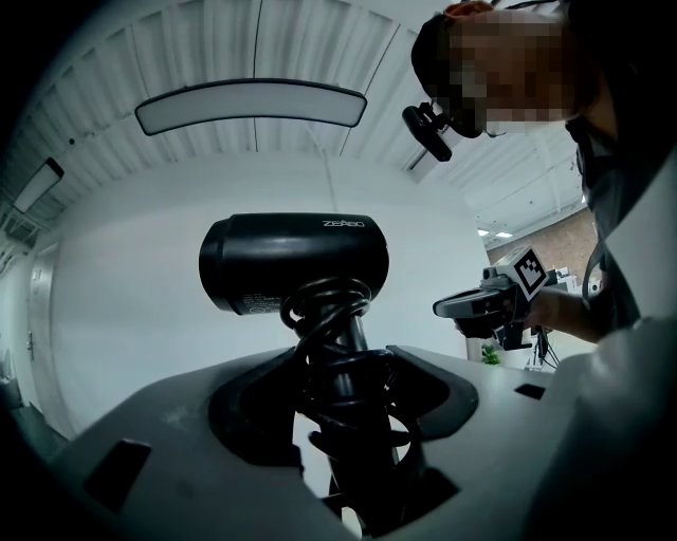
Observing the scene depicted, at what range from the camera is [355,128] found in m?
0.96

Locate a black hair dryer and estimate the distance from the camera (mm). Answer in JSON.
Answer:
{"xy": [296, 264], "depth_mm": 105}

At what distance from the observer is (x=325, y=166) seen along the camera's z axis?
3.683 feet

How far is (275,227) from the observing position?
0.345 feet

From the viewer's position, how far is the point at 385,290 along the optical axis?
0.99 m

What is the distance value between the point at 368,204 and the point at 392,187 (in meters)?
0.36

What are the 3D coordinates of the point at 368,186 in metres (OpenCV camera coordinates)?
(0.230, -0.674, 1.188)

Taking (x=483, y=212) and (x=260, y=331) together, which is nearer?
(x=260, y=331)

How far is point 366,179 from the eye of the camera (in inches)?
47.43

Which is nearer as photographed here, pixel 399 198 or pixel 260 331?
pixel 260 331

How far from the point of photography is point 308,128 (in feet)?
2.80

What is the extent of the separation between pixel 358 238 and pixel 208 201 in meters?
1.19

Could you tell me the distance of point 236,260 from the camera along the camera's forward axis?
3.86 inches

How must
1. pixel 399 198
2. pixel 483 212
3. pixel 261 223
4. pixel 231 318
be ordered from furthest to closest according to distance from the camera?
pixel 483 212
pixel 399 198
pixel 231 318
pixel 261 223

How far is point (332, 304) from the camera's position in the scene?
0.10 metres

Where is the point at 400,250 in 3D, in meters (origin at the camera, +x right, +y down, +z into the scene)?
(0.436, -0.138, 1.109)

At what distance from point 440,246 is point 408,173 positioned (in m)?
0.81

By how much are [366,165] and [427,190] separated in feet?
2.30
